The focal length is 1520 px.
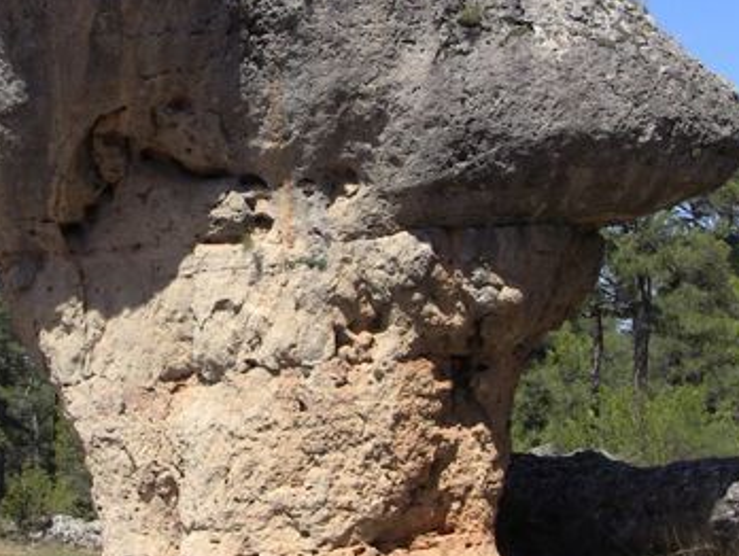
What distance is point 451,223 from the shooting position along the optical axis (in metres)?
14.8

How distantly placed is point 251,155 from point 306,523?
3572 millimetres

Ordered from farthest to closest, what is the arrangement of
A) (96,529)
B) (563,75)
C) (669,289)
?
1. (669,289)
2. (96,529)
3. (563,75)

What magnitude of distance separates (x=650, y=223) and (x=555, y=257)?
22.5m

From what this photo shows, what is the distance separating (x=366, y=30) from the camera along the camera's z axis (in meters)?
14.1

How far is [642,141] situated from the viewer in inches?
576

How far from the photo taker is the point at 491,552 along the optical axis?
1549 centimetres

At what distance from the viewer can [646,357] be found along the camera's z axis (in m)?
38.0

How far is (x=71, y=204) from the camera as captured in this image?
604 inches

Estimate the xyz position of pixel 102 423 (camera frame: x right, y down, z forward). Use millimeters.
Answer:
(-2745, 1502, 15500)

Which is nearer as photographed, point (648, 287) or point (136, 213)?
point (136, 213)

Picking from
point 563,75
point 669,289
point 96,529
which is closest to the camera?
point 563,75

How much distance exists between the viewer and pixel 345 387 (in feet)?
47.9

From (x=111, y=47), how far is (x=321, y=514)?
189 inches

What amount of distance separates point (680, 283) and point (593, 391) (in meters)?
3.71

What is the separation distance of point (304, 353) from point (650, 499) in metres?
4.66

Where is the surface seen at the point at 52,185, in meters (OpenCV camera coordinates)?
(-3.19, -0.93, 15.02)

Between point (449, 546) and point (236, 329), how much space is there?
3033 mm

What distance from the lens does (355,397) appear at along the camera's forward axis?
14.6m

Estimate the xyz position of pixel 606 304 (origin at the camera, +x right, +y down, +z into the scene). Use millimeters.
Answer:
(5916, 656, 38741)

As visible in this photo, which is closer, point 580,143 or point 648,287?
point 580,143

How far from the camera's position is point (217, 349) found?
1482cm

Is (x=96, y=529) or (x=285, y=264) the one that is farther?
(x=96, y=529)
